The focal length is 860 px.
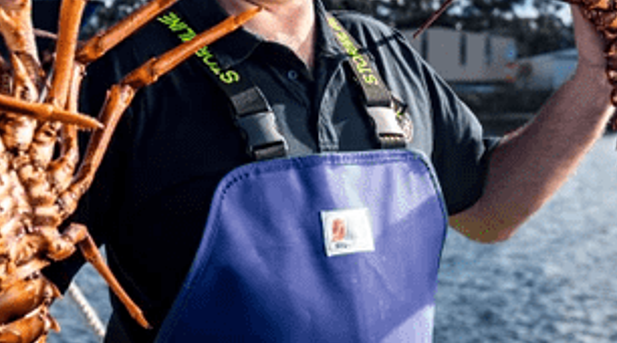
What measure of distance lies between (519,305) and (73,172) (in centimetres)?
1944

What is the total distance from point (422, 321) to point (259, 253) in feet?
2.02

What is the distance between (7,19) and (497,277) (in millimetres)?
21844

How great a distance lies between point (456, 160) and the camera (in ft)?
10.4

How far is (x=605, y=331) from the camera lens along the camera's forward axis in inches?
750

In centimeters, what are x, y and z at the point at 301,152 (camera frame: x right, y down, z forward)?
(-2, -6, 261)

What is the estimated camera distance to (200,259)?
93.1 inches

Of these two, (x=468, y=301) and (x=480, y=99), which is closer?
(x=468, y=301)

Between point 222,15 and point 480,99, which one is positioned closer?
point 222,15

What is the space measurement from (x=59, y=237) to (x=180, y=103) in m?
0.73

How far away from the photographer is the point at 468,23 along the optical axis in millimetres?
71709

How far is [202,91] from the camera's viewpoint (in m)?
2.57

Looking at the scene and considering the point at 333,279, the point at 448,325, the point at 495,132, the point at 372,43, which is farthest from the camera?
the point at 495,132

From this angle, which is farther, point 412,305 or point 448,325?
point 448,325

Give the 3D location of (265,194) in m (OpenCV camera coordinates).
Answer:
(-0.12, 0.06, 2.46)

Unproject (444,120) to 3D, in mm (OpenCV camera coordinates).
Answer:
(493, -189, 3142)

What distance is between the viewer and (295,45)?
2818 millimetres

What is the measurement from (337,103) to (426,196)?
0.41m

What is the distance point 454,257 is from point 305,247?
2292 centimetres

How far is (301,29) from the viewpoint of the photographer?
285 cm

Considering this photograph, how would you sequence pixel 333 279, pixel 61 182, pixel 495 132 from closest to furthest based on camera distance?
pixel 61 182
pixel 333 279
pixel 495 132

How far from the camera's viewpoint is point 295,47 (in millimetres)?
2815

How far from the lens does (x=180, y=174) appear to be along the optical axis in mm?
2500
